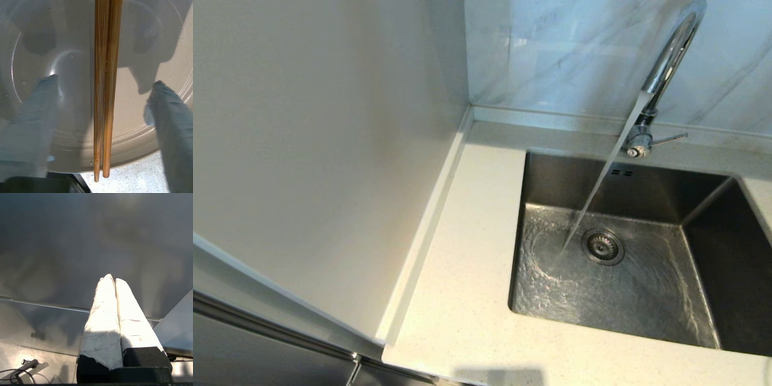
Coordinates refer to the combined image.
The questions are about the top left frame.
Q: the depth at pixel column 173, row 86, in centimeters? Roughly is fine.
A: 18 centimeters
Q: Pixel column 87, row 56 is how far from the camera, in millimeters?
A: 153 millimeters
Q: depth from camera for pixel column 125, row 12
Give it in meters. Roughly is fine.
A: 0.14 meters
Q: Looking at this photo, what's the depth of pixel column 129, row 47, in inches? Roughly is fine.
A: 6 inches
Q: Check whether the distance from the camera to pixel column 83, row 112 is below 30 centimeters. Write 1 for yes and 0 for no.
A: 1
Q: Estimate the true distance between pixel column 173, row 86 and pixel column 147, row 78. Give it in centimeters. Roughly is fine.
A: 3 centimeters
